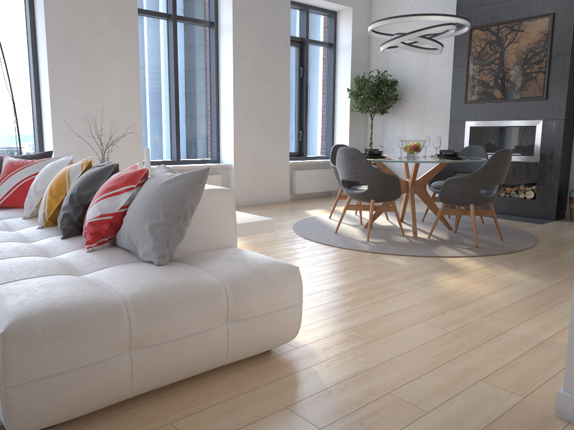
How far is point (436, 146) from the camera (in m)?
5.037
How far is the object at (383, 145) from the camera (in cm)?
543.8
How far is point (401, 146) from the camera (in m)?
4.954
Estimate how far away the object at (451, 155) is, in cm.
482.3
